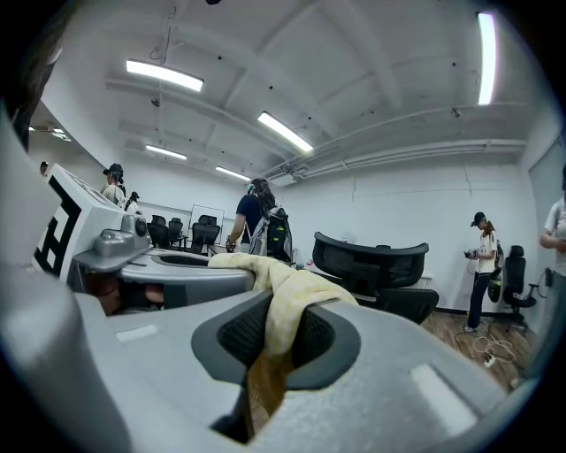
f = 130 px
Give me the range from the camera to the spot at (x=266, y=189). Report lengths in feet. The camera sees the spot at (x=266, y=189) at a depth of 3.5 feet.
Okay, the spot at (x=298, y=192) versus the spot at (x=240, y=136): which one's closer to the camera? The nearer to the camera, of the spot at (x=298, y=192) and the spot at (x=240, y=136), is the spot at (x=240, y=136).
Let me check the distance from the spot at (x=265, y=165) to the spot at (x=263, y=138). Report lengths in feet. Straight-line distance, the spot at (x=265, y=165) to the spot at (x=263, y=138): 4.4 feet.
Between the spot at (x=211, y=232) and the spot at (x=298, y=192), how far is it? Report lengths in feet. The 3D distance between the spot at (x=298, y=192) and the spot at (x=211, y=232) comes to 9.6 feet.
